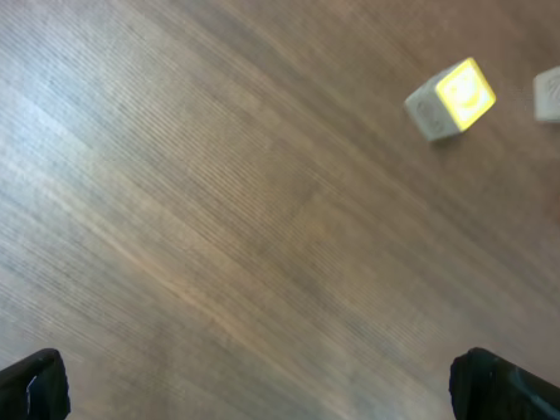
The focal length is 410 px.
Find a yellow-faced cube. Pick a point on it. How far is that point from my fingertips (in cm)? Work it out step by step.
Where the fingertips would meet: at (263, 371), depth ≈ 9.5 cm
Yellow-faced cube: at (464, 93), depth ≈ 22.3 cm
Ahead = object depth − fingertip depth = 22.3 − 9.5 = 12.8 cm
Right of the fingertips ≈ 10.9 cm
Down from the fingertips ≈ -10.7 cm
Straight-line distance = √(ahead² + right² + down²) = √(12.8² + 10.9² + (-10.7)²) = 19.9 cm
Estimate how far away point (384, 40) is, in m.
0.246
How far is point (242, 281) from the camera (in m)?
0.220
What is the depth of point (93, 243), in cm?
20.0
